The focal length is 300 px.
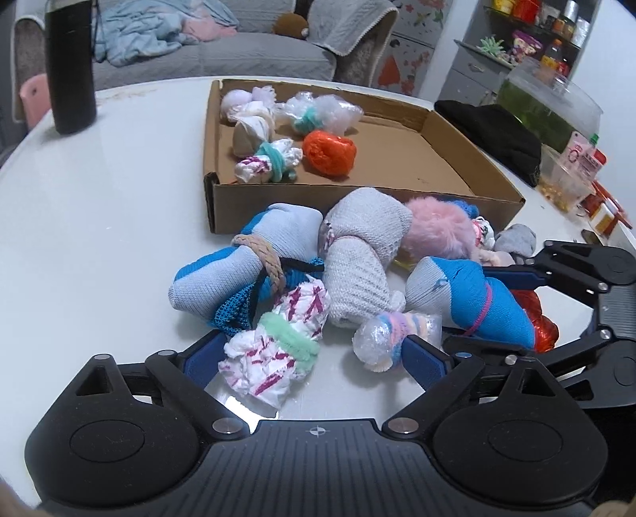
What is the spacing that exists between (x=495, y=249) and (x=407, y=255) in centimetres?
11.3

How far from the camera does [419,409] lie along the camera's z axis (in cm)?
6.5

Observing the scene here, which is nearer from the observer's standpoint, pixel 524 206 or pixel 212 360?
pixel 212 360

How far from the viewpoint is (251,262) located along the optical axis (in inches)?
5.97

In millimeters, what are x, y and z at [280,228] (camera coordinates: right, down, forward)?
(-20, -23, 165)

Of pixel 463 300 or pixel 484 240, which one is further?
pixel 484 240

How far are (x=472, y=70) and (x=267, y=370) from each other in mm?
1765

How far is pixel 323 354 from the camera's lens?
0.17m

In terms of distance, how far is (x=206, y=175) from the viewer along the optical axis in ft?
0.57

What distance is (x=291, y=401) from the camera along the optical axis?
0.495 feet

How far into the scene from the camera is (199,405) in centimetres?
6.7

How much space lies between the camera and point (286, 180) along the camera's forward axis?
0.855ft

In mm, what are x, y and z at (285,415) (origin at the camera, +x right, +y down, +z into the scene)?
(-16, 78, 145)

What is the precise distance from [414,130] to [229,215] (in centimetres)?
36.5

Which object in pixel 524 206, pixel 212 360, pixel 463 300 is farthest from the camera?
pixel 524 206

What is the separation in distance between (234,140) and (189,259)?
131 millimetres

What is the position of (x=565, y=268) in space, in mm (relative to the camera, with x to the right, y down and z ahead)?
(173, -1, 153)

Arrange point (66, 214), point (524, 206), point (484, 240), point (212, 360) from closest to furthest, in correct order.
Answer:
point (212, 360) → point (66, 214) → point (484, 240) → point (524, 206)

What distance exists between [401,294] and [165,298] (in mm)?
147

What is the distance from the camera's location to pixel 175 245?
19.8 centimetres

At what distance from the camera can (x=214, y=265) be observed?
5.85 inches

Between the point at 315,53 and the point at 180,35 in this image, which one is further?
the point at 315,53

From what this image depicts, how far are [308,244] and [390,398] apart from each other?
104mm
